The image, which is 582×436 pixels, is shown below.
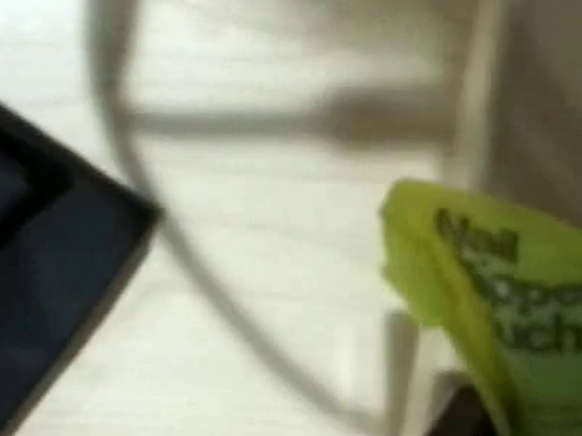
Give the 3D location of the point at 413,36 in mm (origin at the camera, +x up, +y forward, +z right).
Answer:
(40, 247, 28)

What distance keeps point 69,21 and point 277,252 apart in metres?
0.070

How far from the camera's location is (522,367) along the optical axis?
0.504 ft

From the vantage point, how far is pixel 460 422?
0.483 feet

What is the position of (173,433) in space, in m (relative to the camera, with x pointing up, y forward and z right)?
(-0.056, 0.280, -0.030)

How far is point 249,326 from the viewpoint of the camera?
0.888 ft

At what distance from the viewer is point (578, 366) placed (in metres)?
0.153

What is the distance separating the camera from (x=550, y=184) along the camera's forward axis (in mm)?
180

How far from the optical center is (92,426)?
0.279m

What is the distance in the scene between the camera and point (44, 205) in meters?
0.250

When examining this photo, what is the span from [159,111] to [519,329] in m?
0.125

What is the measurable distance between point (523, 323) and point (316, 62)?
11.2cm

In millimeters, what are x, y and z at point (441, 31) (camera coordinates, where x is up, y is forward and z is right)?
(41, 246, 34)

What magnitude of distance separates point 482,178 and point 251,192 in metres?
0.089

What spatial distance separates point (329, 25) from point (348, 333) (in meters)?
0.076

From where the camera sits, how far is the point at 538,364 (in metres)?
0.153

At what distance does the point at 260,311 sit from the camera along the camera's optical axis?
270 mm

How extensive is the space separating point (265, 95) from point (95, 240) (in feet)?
0.170
